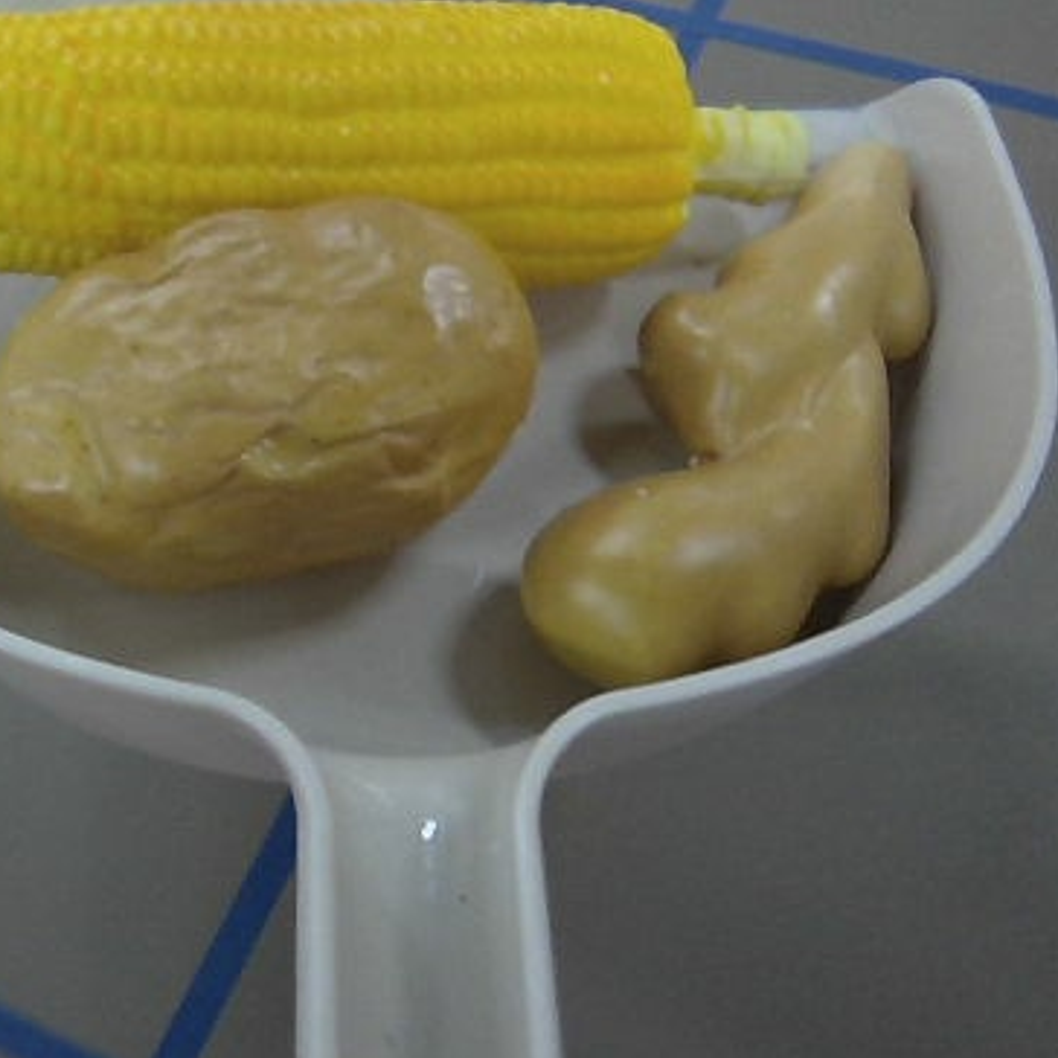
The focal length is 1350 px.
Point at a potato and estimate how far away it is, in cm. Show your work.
Pixel: (260, 396)
Opposite edges: (219, 217), (298, 572)
Apparent size = sqrt((298 - 219)^2 + (572 - 217)^2) = 364 px
Physical size: about 5.5 cm
Depth = focal length * physical size / apparent size = 1350 * 5.5 / 364 = 20.4 cm
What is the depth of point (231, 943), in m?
0.330
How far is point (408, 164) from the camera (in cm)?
21.3
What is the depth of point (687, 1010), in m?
0.313
